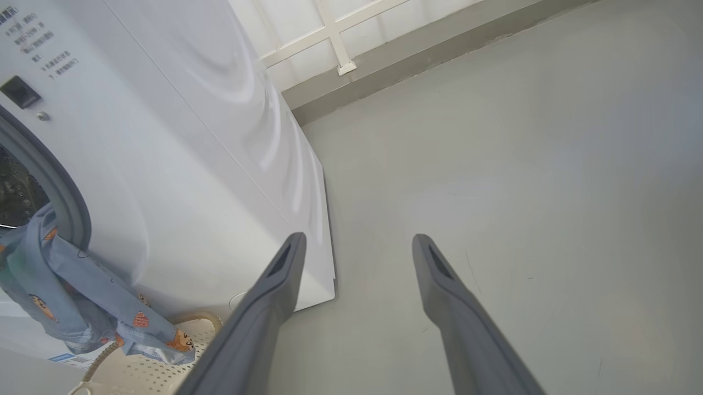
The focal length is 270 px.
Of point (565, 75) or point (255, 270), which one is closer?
point (255, 270)

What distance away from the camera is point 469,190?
460 mm

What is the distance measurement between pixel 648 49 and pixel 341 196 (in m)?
0.668

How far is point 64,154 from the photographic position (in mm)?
222

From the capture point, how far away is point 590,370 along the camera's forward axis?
264 mm

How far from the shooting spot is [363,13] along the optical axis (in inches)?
30.28

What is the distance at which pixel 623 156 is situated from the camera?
0.387 metres

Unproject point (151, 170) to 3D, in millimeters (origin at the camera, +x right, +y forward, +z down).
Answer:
(-170, 227, -20)

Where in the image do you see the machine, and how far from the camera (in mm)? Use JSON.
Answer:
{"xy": [164, 137], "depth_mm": 208}

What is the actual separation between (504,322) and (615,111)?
41.2cm

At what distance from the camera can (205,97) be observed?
26.3cm

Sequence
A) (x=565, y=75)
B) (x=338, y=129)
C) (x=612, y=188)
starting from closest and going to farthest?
1. (x=612, y=188)
2. (x=565, y=75)
3. (x=338, y=129)

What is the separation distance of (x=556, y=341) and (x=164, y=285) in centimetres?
46.9

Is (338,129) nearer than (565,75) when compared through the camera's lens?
No

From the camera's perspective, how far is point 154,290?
342 millimetres

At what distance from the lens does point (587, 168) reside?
400 millimetres

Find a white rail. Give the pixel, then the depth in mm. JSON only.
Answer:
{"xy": [334, 32], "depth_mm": 781}

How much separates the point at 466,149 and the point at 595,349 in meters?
0.356

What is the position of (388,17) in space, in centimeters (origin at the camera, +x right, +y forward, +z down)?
(11.4, 82.9, -54.8)
